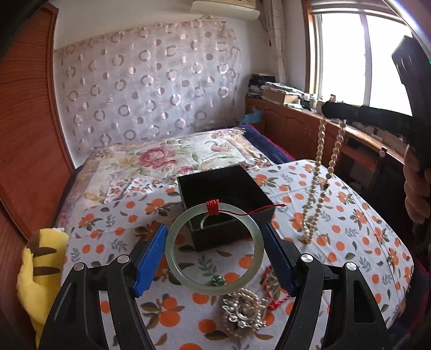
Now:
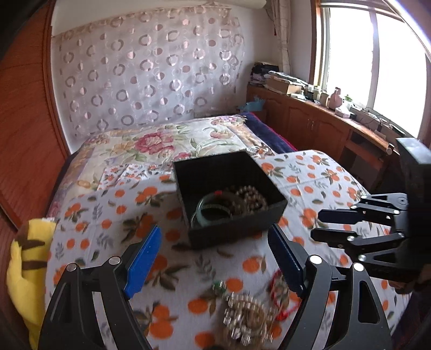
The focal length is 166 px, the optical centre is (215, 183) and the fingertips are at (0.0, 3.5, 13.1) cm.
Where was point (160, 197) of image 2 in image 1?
[167, 207]
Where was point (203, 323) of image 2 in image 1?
[205, 312]
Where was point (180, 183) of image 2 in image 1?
[184, 194]
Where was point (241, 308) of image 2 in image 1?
[238, 298]
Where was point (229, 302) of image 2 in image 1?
[227, 293]
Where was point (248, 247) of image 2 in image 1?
[244, 248]
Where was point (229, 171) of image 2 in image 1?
[226, 183]
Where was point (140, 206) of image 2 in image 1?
[150, 215]
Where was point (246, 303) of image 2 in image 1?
[241, 294]
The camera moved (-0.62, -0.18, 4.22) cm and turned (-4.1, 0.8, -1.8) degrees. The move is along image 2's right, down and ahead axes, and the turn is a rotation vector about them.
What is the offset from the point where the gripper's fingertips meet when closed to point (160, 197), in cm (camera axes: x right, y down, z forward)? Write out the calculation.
In image 1: (167, 207)
Lens distortion: small
With the camera's turn undone = (167, 207) rotated by (4.1, -0.8, 1.8) degrees = (164, 194)
Parallax in x = 164 - 160 = 4 px, too small to triangulate
Depth by eye: about 27.1 cm
Right of the camera: about -9.3 cm
Down from the camera: about 2.4 cm
From the fingertips = (right, down, depth) - fingertips = (-9.3, 2.4, 27.1) - (0.0, 3.5, 13.1) = (-9.3, -1.1, 14.0) cm
Would the fingertips close on that exact spot? no
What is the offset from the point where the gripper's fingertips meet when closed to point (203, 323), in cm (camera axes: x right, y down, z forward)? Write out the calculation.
In image 1: (205, 312)
Lens distortion: too large to triangulate
Depth by eye: about 12.9 cm
Right of the camera: about -1.3 cm
Down from the camera: about 14.9 cm
From the fingertips = (right, down, depth) - fingertips = (-1.3, 14.9, 12.9) - (0.0, 3.5, 13.1) = (-1.3, 11.4, -0.2) cm
Would the fingertips close on that exact spot? no
